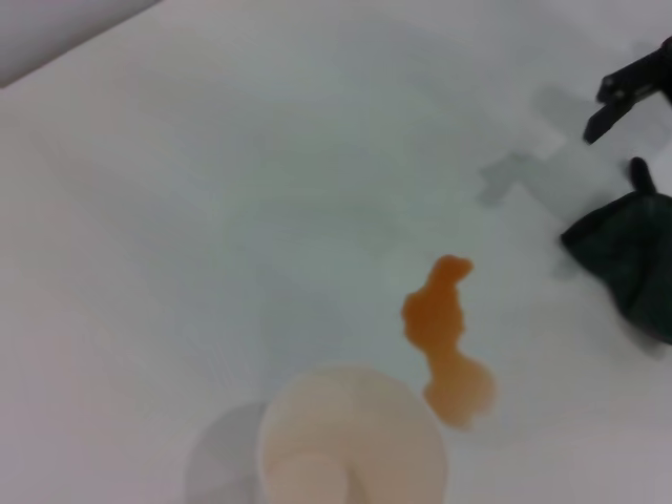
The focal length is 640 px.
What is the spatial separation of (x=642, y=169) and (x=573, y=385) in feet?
0.71

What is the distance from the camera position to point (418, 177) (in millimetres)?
445

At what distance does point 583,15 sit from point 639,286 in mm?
349

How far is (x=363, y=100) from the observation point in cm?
47.9

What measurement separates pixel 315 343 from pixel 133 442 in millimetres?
105

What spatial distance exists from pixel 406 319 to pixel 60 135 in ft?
0.77

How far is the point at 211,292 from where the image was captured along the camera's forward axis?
35.2 centimetres

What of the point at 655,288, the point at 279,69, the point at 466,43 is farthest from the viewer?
the point at 466,43

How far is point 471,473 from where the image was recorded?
328 mm

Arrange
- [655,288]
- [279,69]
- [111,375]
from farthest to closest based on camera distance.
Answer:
[279,69] > [655,288] > [111,375]

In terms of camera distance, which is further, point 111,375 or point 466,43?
point 466,43

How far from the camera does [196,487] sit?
292mm

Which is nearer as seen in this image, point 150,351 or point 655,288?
point 150,351

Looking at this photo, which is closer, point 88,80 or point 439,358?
point 439,358

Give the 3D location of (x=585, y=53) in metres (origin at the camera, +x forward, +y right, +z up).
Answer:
(0.597, 0.237, 0.187)

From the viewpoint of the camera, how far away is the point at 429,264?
1.319 feet

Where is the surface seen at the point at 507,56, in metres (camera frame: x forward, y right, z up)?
(0.562, 0.156, 0.174)

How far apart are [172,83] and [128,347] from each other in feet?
0.66

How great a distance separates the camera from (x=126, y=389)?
310 millimetres

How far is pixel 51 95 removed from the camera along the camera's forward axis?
407 mm

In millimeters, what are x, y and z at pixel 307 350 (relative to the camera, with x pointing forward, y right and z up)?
(346, -12, -52)

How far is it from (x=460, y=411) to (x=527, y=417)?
0.130 ft

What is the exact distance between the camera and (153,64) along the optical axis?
446 mm
